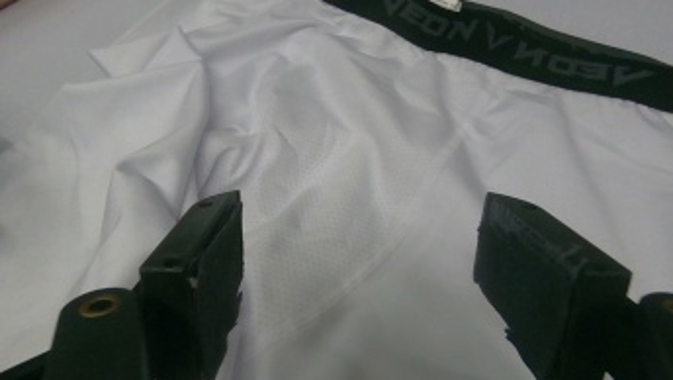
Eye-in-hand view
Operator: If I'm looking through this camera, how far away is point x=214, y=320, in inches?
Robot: 3.0 inches
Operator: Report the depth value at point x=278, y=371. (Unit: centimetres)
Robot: 15.3 centimetres
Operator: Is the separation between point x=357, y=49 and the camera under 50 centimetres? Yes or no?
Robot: Yes
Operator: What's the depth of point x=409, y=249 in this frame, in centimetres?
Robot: 18.0 centimetres
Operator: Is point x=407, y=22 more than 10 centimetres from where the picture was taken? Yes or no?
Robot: Yes
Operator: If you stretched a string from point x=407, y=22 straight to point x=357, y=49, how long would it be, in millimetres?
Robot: 38 millimetres
